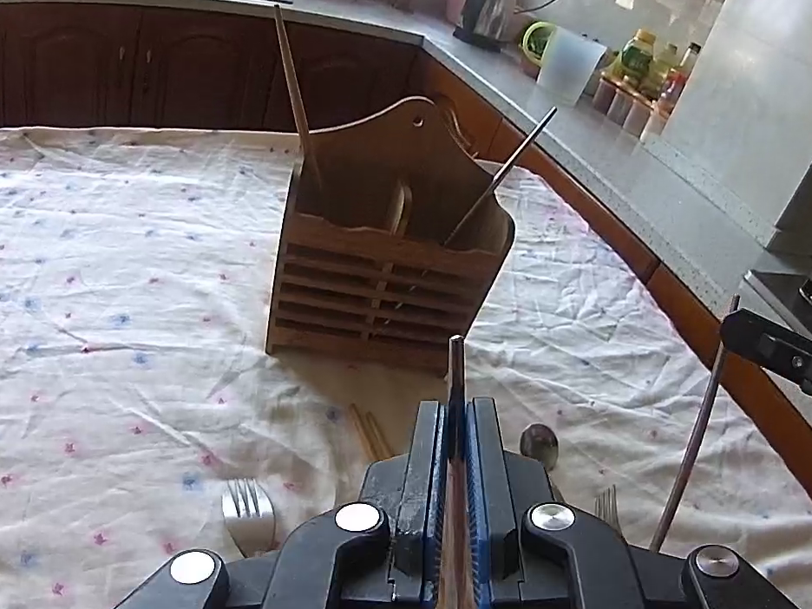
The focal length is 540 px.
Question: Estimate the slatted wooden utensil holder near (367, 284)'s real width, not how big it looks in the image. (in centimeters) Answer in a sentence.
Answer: The physical width of the slatted wooden utensil holder near (367, 284) comes out to 14.6 cm.

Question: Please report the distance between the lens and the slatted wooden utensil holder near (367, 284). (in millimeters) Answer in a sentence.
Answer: The slatted wooden utensil holder near (367, 284) sits 352 mm from the camera.

